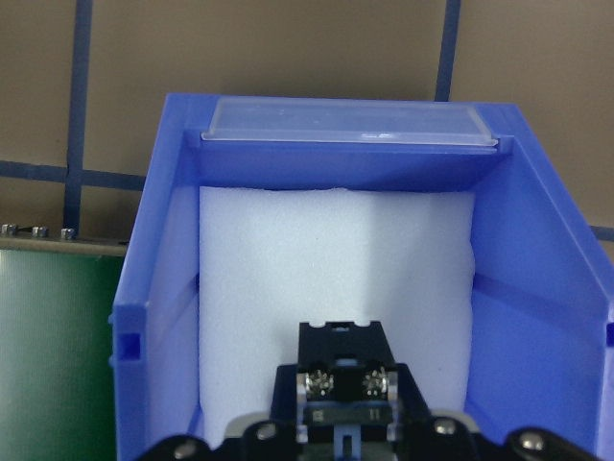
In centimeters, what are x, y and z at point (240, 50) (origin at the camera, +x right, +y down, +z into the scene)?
(-5.1, -12.4, 31.1)

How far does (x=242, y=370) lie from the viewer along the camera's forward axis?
0.964ft

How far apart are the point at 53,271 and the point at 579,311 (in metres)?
0.27

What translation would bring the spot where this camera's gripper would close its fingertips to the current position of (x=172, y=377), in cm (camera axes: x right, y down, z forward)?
(-8.2, 1.6, 6.5)

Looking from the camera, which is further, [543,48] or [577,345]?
[543,48]

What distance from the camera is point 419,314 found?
30.4 cm

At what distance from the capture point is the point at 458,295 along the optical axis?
307 mm

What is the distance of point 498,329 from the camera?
0.28m

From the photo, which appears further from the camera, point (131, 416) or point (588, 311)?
point (588, 311)

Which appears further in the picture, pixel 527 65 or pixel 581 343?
pixel 527 65

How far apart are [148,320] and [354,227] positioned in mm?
154

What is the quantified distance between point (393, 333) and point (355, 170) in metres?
0.12

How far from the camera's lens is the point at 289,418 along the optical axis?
12.2 cm

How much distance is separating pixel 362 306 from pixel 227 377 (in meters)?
0.10

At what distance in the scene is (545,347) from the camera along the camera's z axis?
0.24 meters

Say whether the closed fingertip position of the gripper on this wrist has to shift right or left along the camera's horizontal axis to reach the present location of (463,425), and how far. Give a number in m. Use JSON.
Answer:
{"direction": "right", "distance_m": 0.029}

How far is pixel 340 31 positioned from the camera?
0.32m

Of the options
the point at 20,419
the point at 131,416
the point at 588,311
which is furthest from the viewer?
the point at 20,419

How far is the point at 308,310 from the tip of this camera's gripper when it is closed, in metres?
0.14

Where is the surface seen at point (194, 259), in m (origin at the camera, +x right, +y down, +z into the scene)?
(-0.073, 0.020, 0.272)

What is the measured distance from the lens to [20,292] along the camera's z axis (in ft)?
0.79

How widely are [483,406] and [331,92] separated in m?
0.24

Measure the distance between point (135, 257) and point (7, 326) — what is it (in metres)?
0.12

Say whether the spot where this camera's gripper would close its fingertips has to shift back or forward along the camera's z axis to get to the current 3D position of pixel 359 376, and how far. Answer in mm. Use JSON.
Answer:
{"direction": "back", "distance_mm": 22}

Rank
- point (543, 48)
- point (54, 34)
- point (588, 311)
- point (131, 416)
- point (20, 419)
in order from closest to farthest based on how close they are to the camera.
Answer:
1. point (131, 416)
2. point (588, 311)
3. point (20, 419)
4. point (54, 34)
5. point (543, 48)

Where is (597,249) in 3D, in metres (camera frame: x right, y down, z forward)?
(0.135, 0.010, 0.210)

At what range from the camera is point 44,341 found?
0.25 meters
